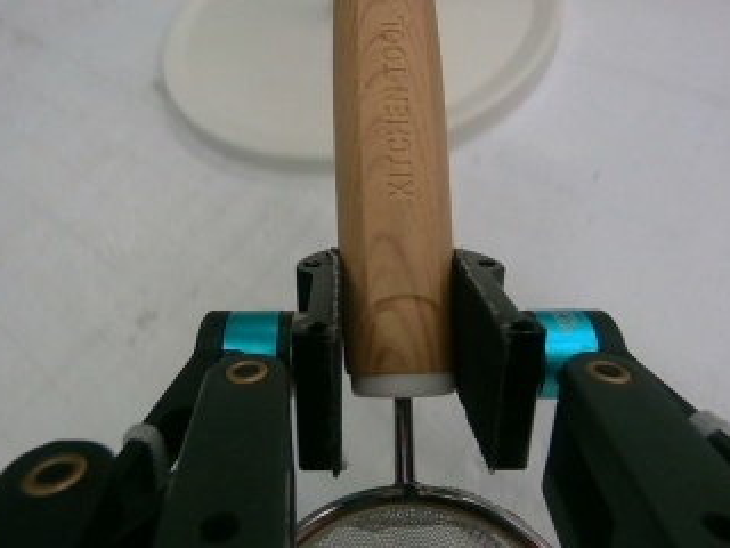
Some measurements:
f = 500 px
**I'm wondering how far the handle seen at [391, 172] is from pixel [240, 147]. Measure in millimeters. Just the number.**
141

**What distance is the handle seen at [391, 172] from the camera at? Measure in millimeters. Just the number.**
96

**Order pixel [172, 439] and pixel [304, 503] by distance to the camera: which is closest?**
pixel [172, 439]

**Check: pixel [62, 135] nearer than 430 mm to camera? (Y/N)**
Y

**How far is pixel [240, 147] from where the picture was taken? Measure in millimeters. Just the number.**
219

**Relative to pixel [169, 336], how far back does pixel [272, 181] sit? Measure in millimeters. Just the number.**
32

